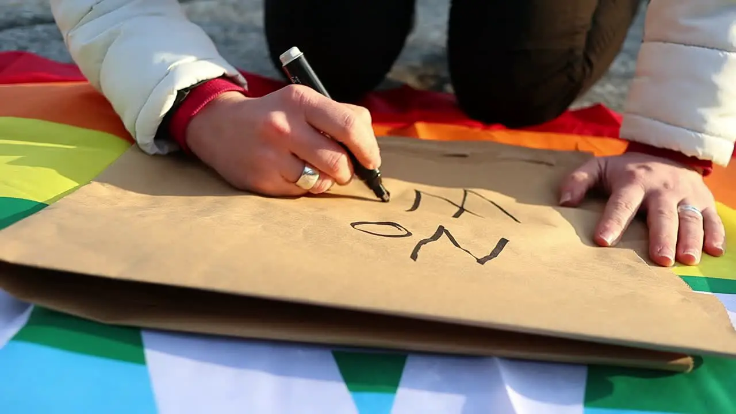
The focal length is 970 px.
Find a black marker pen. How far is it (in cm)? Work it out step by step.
Pixel: (311, 80)
Edges: (288, 50), (386, 202)
Size in the image = √((386 - 288)² + (202 - 50)²) = 181 px
True size ≈ 12.0 cm
Distance from the camera = focal length · true size / size in the image = 970 · 12.0 / 181 = 64.3 cm
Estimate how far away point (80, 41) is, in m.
0.711
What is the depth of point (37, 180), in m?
0.629
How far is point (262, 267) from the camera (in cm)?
51.7
